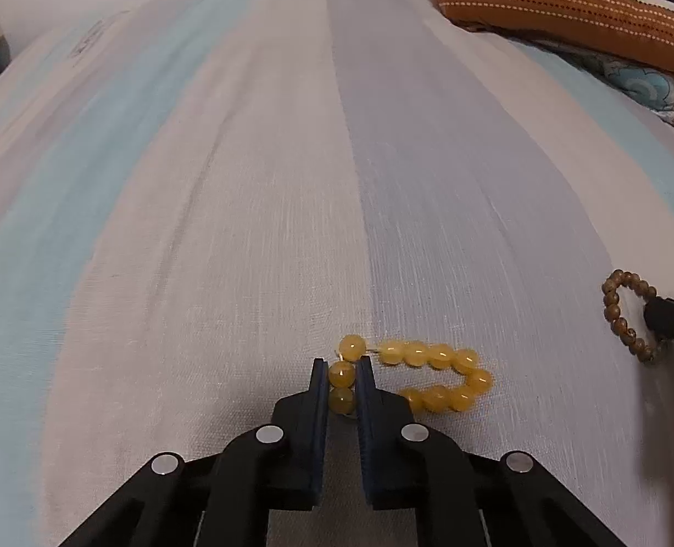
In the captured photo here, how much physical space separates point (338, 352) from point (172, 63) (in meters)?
0.40

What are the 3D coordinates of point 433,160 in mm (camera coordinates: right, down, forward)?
(58, -69, 192)

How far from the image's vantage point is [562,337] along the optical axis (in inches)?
4.92

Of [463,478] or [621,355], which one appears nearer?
[463,478]

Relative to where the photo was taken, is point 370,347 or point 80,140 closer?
point 370,347

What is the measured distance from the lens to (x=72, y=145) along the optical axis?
231 mm

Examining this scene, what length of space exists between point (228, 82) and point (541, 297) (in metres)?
0.30

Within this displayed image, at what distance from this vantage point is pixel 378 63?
0.29m

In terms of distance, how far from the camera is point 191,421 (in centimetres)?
10.6

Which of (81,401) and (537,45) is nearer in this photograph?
(81,401)

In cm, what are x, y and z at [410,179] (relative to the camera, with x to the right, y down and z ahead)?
(4.1, -5.3, 18.0)

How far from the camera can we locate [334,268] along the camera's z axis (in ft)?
0.47

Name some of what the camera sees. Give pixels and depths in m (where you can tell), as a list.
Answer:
- striped bedsheet (232, 204): 0.169 m
- floral pillow (673, 101)
- yellow bead bracelet (430, 372)
- brown bracelet (617, 315)
- striped orange pillow (590, 2)

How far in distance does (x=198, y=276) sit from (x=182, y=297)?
0.49 inches

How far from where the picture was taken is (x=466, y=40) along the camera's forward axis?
367mm

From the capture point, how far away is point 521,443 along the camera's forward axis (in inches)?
3.97

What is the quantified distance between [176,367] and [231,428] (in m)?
0.03

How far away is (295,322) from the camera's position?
0.13 metres
